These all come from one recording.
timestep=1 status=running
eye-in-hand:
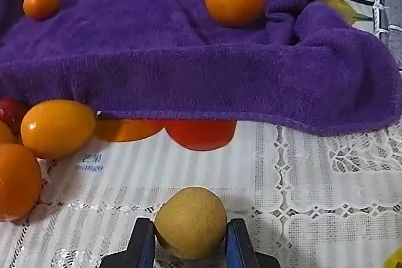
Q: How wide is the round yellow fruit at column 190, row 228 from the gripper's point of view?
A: Around 2.6 cm.
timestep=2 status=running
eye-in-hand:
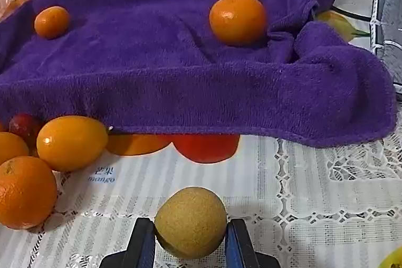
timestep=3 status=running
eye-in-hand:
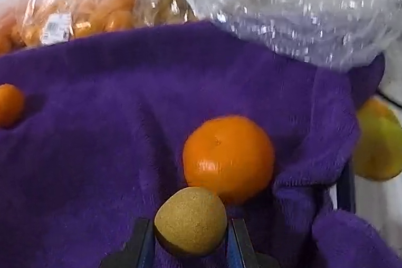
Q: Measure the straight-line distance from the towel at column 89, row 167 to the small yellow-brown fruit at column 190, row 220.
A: Around 11.2 cm.
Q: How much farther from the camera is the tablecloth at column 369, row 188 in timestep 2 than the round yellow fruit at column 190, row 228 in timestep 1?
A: 3.4 cm.
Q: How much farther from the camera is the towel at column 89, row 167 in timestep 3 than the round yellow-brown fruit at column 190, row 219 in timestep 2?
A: 9.1 cm.
